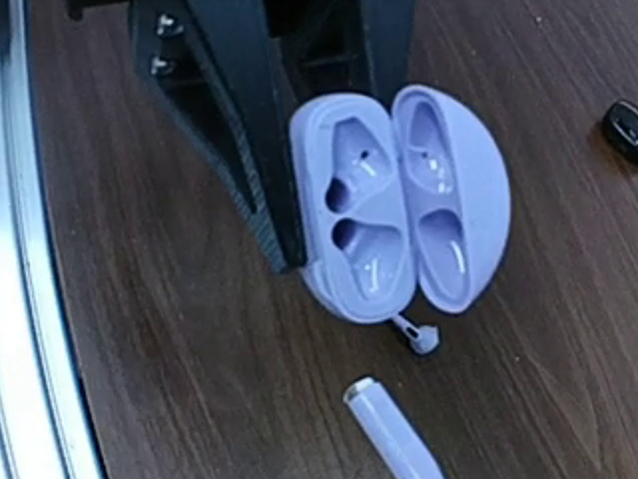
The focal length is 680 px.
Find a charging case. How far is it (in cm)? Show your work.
Pixel: (403, 186)
Opposite edges: (302, 213), (508, 193)
Apparent size = √((508 - 302)² + (213 - 193)²) = 207 px
Real size ≈ 4.2 cm
Distance from the camera = focal length × real size / apparent size = 680 × 4.2 / 207 = 13.8 cm
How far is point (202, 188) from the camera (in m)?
0.392
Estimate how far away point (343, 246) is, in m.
0.138
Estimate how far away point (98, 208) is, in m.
0.362
